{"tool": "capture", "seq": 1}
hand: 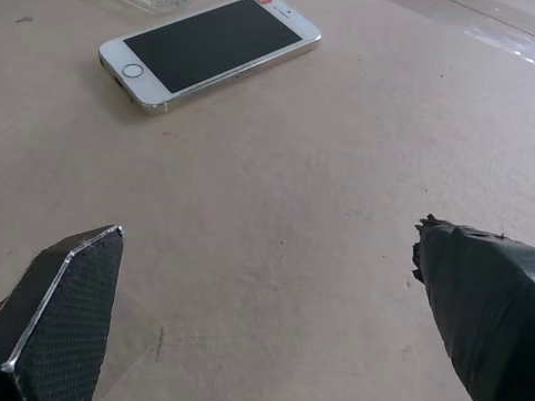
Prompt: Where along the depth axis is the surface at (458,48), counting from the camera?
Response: 24.7 cm.

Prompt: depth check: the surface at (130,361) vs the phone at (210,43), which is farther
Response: The phone at (210,43).

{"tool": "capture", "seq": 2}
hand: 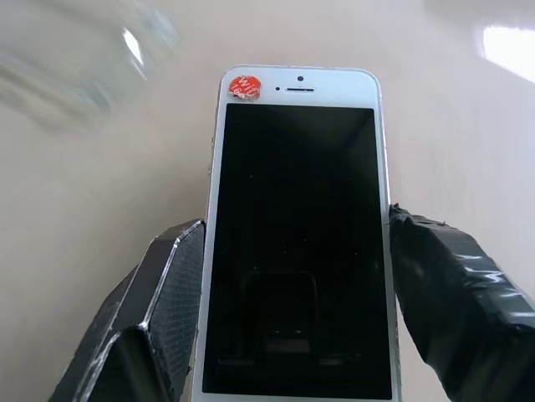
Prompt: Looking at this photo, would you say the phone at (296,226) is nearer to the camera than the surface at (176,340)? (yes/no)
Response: No.

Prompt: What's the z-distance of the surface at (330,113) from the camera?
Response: 11.3 cm.

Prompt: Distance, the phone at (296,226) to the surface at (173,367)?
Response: 5.0 cm.

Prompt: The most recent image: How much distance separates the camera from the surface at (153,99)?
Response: 14.9 cm.

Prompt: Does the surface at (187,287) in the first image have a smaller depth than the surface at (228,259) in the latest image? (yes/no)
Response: No.

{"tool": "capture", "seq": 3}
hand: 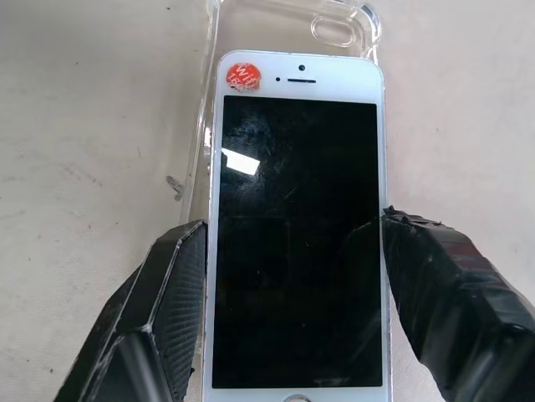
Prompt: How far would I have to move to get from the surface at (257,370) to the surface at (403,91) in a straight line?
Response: 10.7 cm.

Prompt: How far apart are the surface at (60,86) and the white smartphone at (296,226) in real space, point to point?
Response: 9.1 cm.

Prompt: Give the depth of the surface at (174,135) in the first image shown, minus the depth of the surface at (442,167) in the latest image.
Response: 7.4 cm.

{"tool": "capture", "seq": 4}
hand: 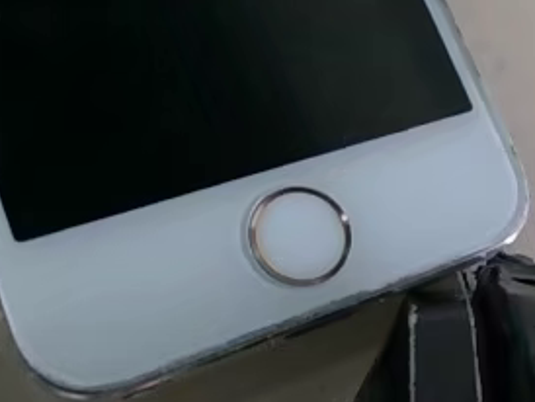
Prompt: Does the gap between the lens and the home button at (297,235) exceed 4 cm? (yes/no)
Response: Yes.

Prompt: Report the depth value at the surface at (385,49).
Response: 9.8 cm.

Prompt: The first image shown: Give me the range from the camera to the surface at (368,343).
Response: 14.7 cm.

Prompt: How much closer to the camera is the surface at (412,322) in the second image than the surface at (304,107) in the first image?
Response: 12.7 cm.

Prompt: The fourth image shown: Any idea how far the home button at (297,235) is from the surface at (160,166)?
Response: 1.7 cm.

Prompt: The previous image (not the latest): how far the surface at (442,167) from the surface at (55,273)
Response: 13.6 cm.

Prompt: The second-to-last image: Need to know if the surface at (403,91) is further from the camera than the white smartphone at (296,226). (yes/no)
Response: Yes.

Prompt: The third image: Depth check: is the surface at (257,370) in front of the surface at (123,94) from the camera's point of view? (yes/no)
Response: Yes.

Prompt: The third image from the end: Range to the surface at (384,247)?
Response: 9.5 cm.

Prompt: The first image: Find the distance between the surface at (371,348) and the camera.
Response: 14.6 cm.

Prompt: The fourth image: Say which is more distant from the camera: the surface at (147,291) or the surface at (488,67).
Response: The surface at (488,67).

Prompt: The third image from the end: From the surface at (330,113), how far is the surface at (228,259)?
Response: 6.0 cm.

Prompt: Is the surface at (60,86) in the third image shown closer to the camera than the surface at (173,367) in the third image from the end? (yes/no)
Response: No.

